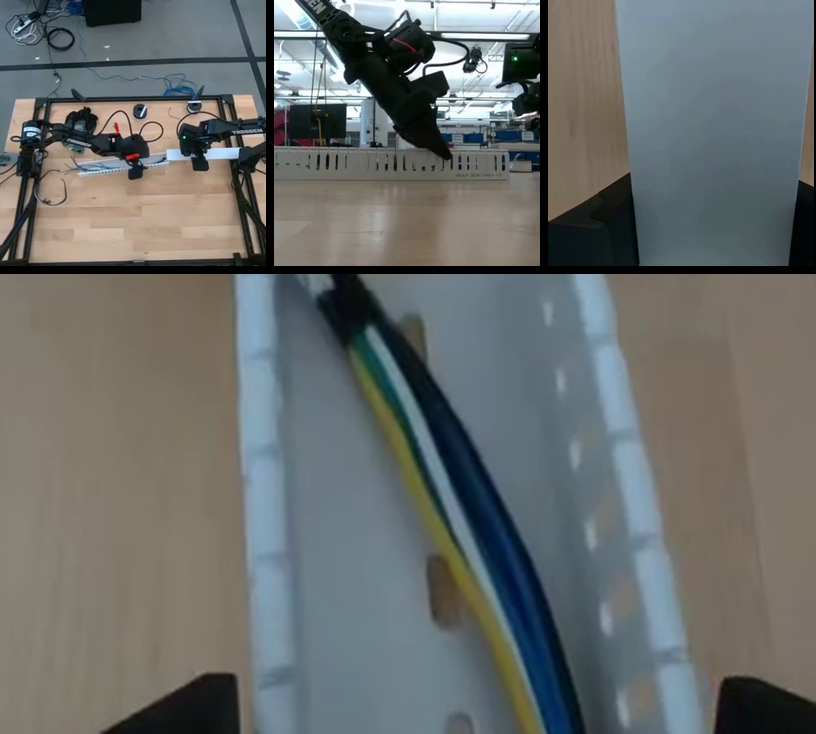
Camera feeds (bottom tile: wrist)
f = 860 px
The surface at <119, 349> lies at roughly 16.7 cm from the camera.
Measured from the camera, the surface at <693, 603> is 14.7 cm away.
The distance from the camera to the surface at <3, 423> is 16.1 cm.
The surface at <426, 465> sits 14.4 cm from the camera.
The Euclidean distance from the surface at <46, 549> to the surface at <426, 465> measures 6.9 cm.
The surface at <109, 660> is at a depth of 14.2 cm.
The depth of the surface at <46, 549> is 15.0 cm.
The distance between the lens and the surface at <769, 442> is 16.0 cm.
